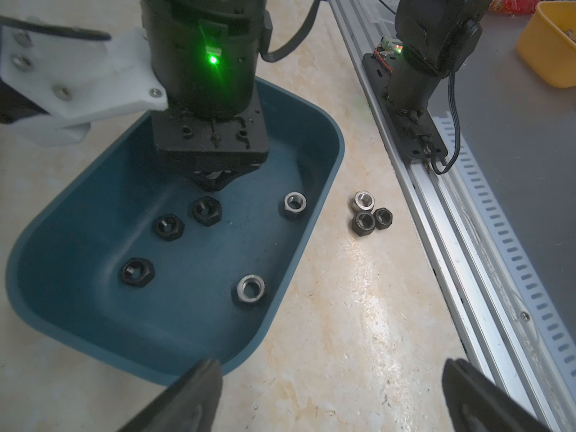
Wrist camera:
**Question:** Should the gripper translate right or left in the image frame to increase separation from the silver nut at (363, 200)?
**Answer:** left

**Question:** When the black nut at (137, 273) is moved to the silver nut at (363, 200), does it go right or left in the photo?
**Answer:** right

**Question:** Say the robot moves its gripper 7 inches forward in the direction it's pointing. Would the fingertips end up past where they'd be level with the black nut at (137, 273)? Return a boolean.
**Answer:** true

